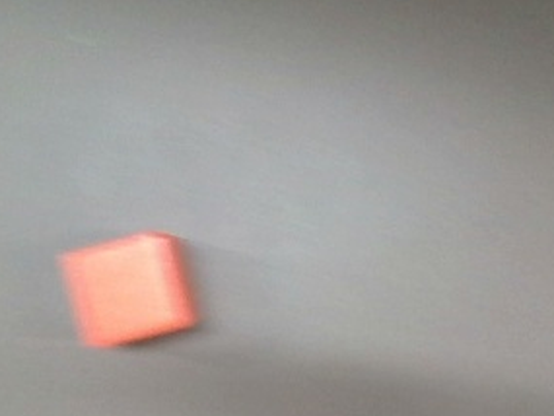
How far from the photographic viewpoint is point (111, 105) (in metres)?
0.436

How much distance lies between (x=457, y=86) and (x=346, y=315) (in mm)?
146

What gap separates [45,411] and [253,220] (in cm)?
15.8

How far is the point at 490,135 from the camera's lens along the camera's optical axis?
42.7 centimetres

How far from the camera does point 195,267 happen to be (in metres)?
0.429

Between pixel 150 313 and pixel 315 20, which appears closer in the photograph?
pixel 150 313

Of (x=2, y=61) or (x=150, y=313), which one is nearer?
(x=150, y=313)

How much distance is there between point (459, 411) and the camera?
41.8 centimetres

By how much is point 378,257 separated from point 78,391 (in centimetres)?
18.5

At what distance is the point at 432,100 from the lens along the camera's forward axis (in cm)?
42.9

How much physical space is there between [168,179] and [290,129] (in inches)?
2.94

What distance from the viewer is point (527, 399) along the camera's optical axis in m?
0.417

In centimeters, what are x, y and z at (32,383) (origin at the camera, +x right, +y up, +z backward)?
(-13.7, -9.9, -42.9)

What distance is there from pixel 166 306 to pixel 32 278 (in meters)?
0.093

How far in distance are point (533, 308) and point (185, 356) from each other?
200 mm

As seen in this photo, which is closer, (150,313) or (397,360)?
(150,313)

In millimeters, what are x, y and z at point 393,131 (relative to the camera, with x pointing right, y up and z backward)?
(67, 43, -429)

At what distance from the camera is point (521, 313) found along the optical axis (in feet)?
1.379

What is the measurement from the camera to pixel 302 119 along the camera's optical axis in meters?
0.432

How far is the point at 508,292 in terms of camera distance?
0.421 meters

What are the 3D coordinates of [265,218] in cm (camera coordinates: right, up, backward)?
(-0.6, -0.6, -42.9)
